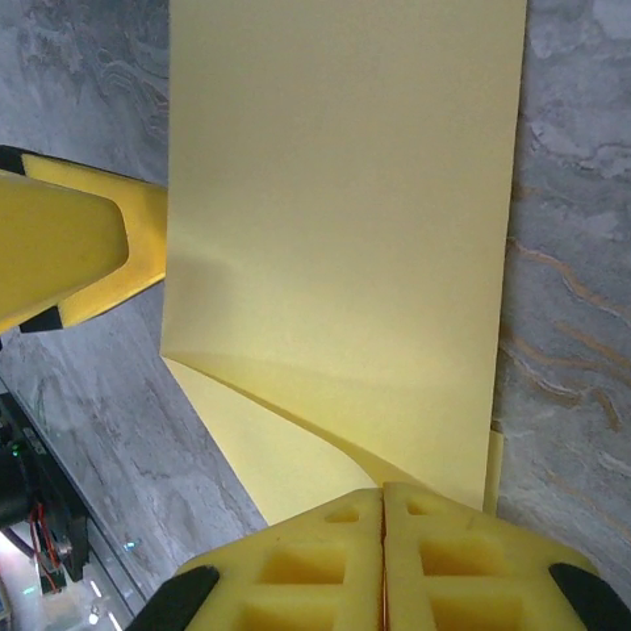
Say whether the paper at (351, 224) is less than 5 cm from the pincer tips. No.
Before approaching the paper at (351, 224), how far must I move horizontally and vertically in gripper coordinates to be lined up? Left: 0.8 cm, then up: 3.8 cm.
